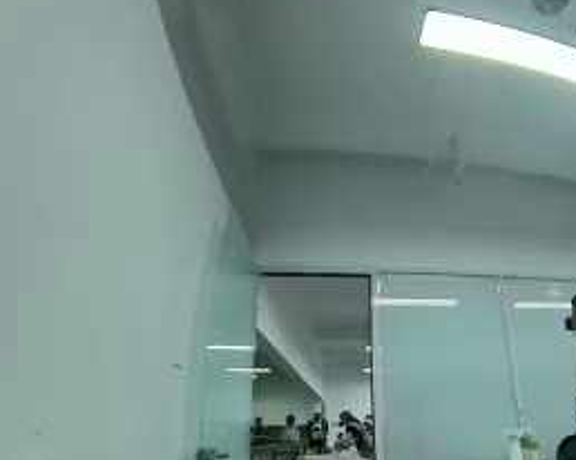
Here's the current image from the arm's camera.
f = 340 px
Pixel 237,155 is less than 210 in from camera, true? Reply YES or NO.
YES.
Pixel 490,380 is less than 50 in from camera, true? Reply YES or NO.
NO.
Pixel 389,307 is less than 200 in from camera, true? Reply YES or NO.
YES.
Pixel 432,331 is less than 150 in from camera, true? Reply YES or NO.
YES.
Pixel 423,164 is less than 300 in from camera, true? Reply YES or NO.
YES.
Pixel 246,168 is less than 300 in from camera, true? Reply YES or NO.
YES.
